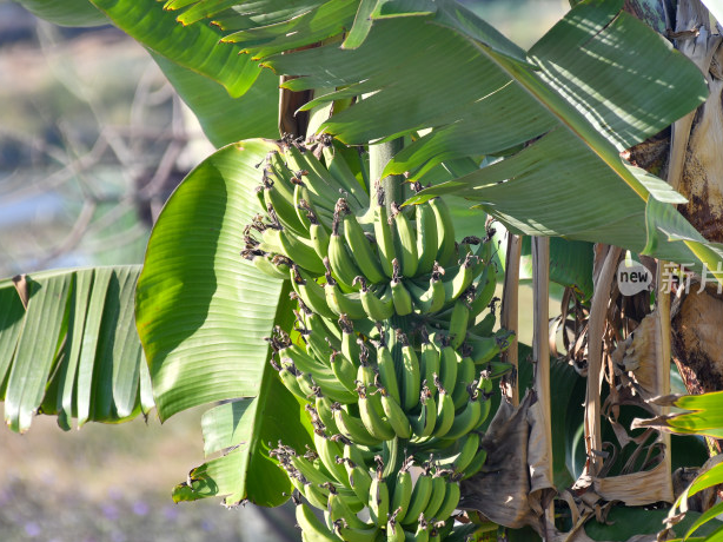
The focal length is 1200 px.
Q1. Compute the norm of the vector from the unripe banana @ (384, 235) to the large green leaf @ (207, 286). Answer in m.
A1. 0.50 metres.

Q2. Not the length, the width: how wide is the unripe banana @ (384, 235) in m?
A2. 0.03 metres.

